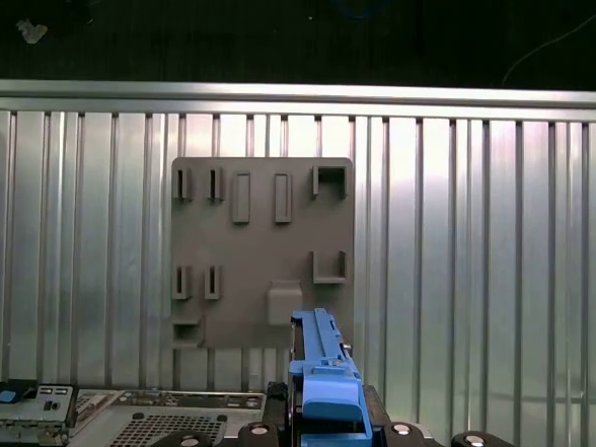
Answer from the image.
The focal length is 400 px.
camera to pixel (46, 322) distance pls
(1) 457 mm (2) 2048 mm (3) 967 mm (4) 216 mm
(1) 457 mm
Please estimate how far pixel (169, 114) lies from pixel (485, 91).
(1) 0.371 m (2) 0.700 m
(1) 0.371 m
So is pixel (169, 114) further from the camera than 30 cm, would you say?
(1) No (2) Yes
(2) Yes
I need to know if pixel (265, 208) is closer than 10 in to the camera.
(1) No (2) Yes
(1) No
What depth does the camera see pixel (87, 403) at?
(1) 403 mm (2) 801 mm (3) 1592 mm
(1) 403 mm
